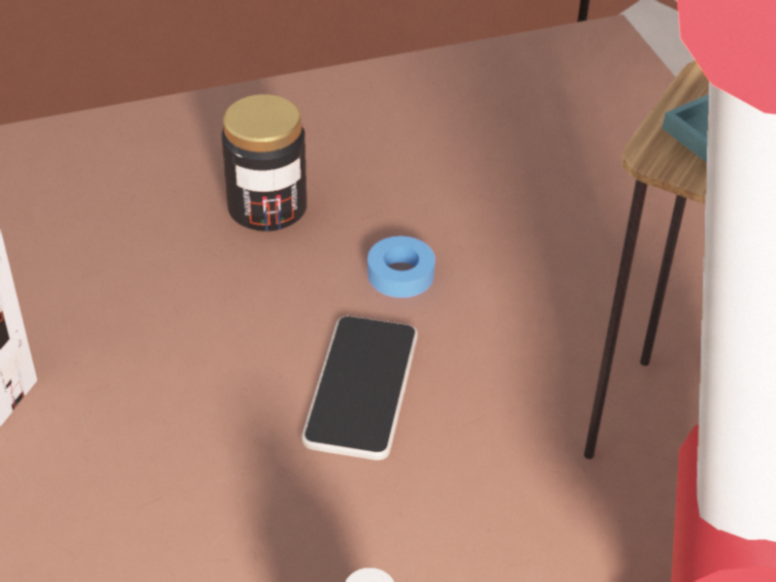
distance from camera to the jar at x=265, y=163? 46.8in
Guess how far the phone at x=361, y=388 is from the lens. 43.4in
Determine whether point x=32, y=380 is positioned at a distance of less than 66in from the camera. yes
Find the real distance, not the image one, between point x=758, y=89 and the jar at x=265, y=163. 28.2in
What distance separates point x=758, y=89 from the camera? 20.4in
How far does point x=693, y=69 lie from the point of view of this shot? 36.7in
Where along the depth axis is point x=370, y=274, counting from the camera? 47.2in
